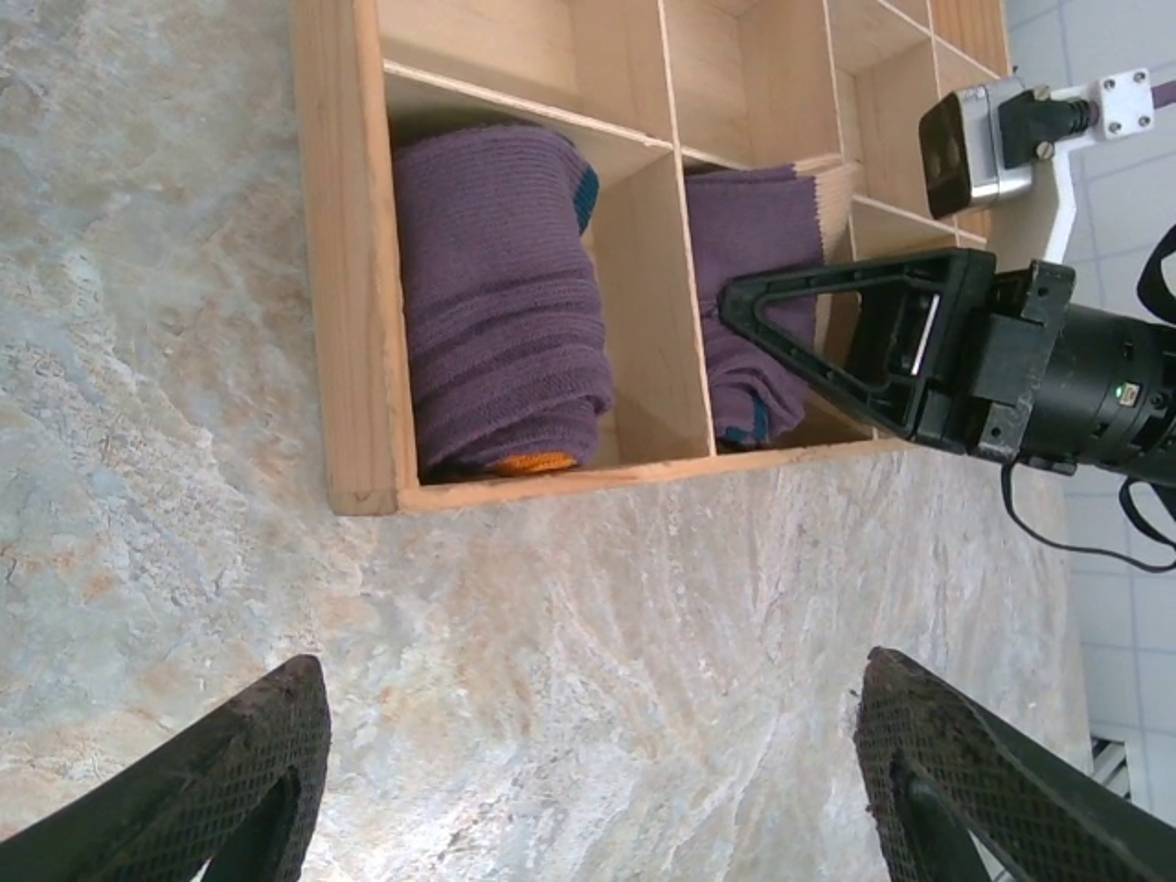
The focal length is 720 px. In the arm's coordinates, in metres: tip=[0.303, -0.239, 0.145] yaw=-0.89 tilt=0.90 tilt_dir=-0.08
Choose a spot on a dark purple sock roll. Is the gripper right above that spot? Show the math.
Dark purple sock roll: at (508, 366)
Spot straight below the gripper: (271, 610)
Error right in the image: about 0.039 m
Error up in the image: about 0.065 m
Image right, in the arm's axes = (cos(yaw), sin(yaw)) = (cos(-0.89), sin(-0.89)) = (0.629, -0.777)
Image up, in the arm's axes = (-sin(yaw), cos(yaw)) = (0.777, 0.629)
Move = error right * image right + error up * image up = 0.039 * (0.629, -0.777) + 0.065 * (0.777, 0.629) = (0.075, 0.011) m
Goal = tip + move = (0.303, -0.239) + (0.075, 0.011) = (0.378, -0.228) m
Distance to move = sqrt(0.075^2 + 0.011^2) = 0.076 m
Lined up (within 0.02 m)? 0.076 >= 0.02, so no
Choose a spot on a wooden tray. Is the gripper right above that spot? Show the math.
Wooden tray: at (664, 87)
Spot straight below the gripper: (271, 610)
Error right in the image: about 0.108 m
Error up in the image: about 0.176 m
Image right, in the arm's axes = (cos(yaw), sin(yaw)) = (cos(-0.89), sin(-0.89)) = (0.629, -0.777)
Image up, in the arm's axes = (-sin(yaw), cos(yaw)) = (0.777, 0.629)
Move = error right * image right + error up * image up = 0.108 * (0.629, -0.777) + 0.176 * (0.777, 0.629) = (0.205, 0.027) m
Goal = tip + move = (0.303, -0.239) + (0.205, 0.027) = (0.508, -0.212) m
Distance to move = sqrt(0.205^2 + 0.027^2) = 0.207 m
Lined up (within 0.02 m)? 0.207 >= 0.02, so no
